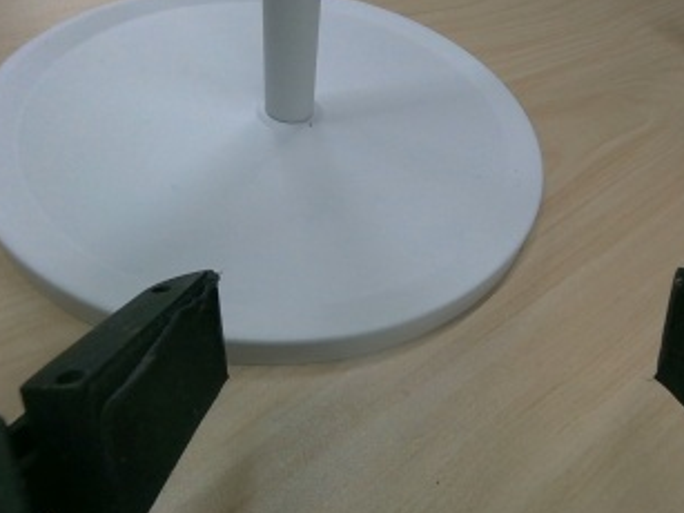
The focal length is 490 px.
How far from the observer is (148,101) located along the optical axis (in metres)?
0.190

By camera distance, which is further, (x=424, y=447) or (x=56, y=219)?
(x=56, y=219)

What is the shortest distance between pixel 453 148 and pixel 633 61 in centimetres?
18.1

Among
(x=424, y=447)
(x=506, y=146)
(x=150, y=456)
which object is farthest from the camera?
(x=506, y=146)

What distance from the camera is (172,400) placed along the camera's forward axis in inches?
3.02

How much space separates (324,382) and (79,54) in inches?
6.54

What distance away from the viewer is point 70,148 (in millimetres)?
171

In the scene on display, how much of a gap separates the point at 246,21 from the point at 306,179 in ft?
0.360

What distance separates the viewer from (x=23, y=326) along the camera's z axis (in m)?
0.142

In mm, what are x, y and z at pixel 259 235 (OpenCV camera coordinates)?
(-25, -7, 156)

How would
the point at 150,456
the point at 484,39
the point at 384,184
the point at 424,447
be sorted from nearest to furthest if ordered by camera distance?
the point at 150,456 < the point at 424,447 < the point at 384,184 < the point at 484,39

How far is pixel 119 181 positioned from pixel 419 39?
161mm

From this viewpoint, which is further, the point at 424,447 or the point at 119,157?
the point at 119,157

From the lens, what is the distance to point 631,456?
0.429 ft

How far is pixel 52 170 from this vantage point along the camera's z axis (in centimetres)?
16.4

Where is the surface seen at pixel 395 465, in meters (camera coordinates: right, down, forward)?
(0.014, 0.055, 0.125)

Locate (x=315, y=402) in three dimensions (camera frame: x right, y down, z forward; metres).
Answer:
(-0.007, 0.040, 0.134)

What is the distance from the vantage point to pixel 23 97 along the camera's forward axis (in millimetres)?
184

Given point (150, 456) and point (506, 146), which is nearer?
point (150, 456)

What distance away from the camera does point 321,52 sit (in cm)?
22.5

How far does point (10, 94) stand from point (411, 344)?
0.166m

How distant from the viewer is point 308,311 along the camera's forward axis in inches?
5.50
